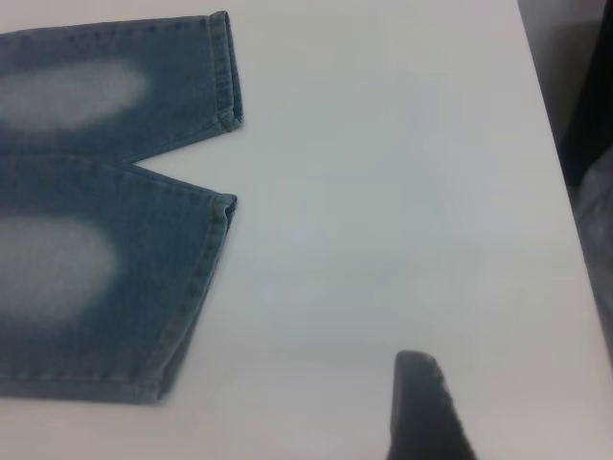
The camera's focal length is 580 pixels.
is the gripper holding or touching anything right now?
no, the dark tip at the bottom doesn't seem to be holding or touching anything.
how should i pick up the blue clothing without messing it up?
pinch an edge and lift gently
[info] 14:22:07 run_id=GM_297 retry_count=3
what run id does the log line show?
GM_297
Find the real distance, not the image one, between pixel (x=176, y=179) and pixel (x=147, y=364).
0.178 m.
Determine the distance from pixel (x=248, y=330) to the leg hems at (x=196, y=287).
0.057 m.
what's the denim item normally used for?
it's normally worn as clothing on the lower body.
